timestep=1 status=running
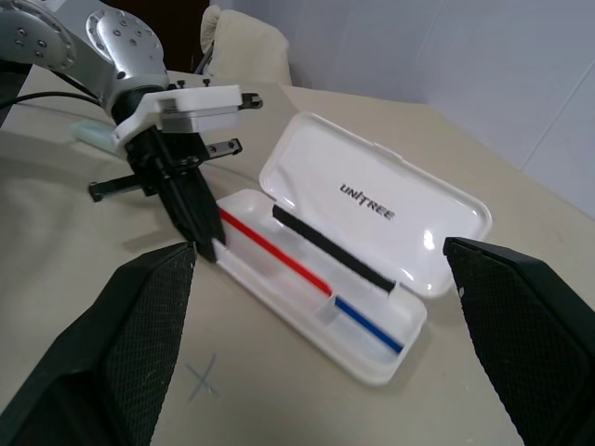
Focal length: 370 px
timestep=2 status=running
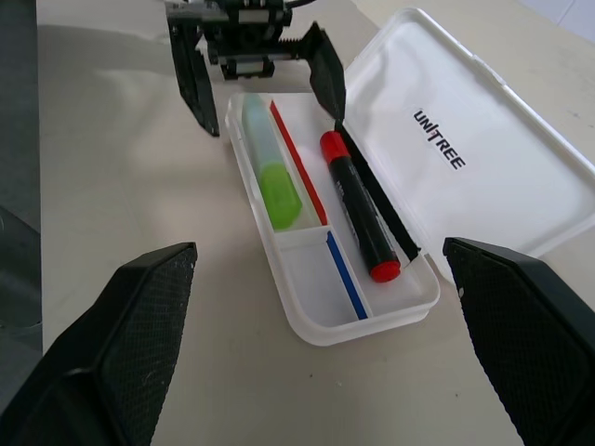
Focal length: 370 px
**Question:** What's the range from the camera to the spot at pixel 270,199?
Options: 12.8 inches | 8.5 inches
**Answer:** 8.5 inches

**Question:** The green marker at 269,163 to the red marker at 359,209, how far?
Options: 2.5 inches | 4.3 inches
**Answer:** 2.5 inches

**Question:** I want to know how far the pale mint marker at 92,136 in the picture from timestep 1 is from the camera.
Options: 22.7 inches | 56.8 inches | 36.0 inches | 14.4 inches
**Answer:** 14.4 inches

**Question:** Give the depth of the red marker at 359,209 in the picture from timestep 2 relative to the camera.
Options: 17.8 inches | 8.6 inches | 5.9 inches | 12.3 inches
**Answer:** 8.6 inches

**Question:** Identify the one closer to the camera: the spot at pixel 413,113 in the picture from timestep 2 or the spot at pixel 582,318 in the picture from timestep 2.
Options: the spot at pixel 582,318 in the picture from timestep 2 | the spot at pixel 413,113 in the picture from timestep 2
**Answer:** the spot at pixel 582,318 in the picture from timestep 2

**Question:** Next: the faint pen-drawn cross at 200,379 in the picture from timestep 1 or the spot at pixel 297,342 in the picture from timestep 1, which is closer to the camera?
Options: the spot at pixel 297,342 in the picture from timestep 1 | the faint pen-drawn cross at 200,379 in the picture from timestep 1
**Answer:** the faint pen-drawn cross at 200,379 in the picture from timestep 1

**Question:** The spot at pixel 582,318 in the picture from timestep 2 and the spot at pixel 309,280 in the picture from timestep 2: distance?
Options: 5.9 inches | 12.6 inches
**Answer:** 5.9 inches

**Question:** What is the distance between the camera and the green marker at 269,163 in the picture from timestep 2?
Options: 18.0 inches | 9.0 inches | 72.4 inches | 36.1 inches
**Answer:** 9.0 inches

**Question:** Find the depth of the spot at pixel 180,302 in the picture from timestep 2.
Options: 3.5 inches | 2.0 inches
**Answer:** 3.5 inches

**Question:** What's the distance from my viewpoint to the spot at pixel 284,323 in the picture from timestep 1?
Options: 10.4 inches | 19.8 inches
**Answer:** 10.4 inches

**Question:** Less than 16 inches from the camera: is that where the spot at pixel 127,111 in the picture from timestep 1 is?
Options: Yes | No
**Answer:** Yes

